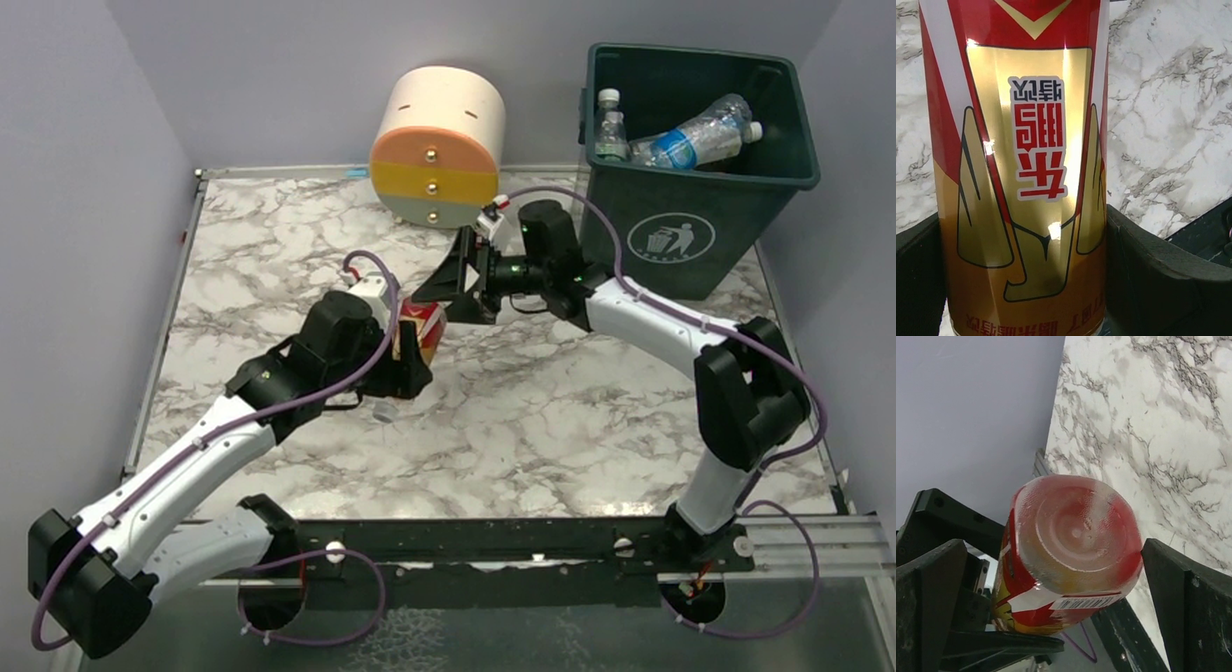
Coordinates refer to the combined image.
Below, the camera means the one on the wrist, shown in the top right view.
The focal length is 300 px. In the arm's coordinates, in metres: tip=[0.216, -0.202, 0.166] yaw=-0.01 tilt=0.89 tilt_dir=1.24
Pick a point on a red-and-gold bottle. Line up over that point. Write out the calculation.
Red-and-gold bottle: pixel (1023, 140)
Going straight down, the gripper lands at: (1027, 209)
Error right in the image ≈ -0.020 m
Error up in the image ≈ 0.030 m
Image right, in the arm's axes = (cos(yaw), sin(yaw)) = (cos(-0.01), sin(-0.01)) = (1.000, -0.010)
Image up, in the arm's axes = (-sin(yaw), cos(yaw)) = (0.010, 1.000)
Move = error right × image right + error up × image up = -0.020 × (1.000, -0.010) + 0.030 × (0.010, 1.000) = (-0.020, 0.030) m
New position = tip + move = (0.216, -0.202) + (-0.020, 0.030) = (0.196, -0.172) m
Length of the move = √((-0.020)² + 0.030²) = 0.036 m
Lined up to begin with (within 0.02 m)? 0.036 ≥ 0.02, so no
